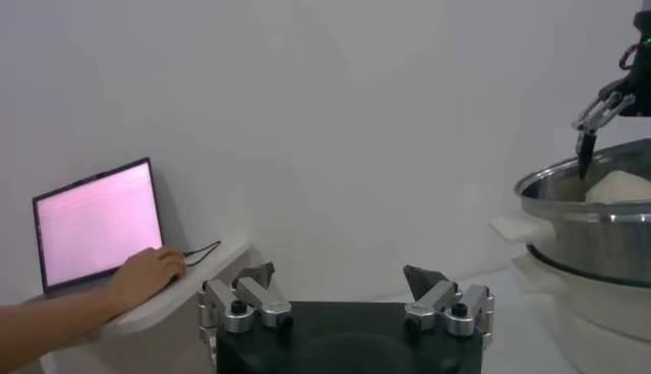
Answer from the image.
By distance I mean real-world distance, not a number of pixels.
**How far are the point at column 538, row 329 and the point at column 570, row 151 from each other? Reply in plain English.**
The point at column 570, row 151 lies at a distance from the point at column 538, row 329 of about 35.2 centimeters.

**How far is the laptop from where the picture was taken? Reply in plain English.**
The z-distance from the camera to the laptop is 79.2 centimeters.

